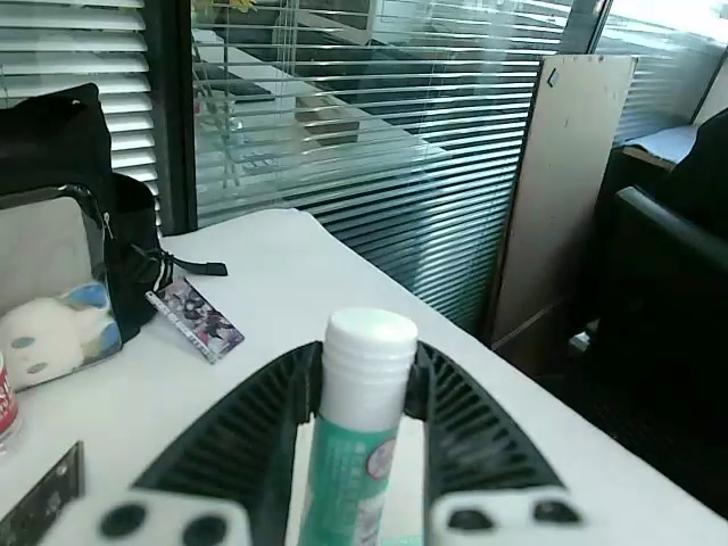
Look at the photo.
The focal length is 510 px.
What would a ruler say the small printed card at (203,324) is, lengthwise?
(A) 1.7 inches (B) 1.1 inches (C) 2.5 inches (D) 3.8 inches
=> D
Looking at this photo, what's the depth of the black bag at (54,135)?
(A) 66.0 inches (B) 16.3 inches (C) 8.1 inches (D) 32.8 inches
=> B
Which is nearer in depth, the glue stick at (370,344) or the small printed card at (203,324)?
(A) the glue stick (B) the small printed card
=> A
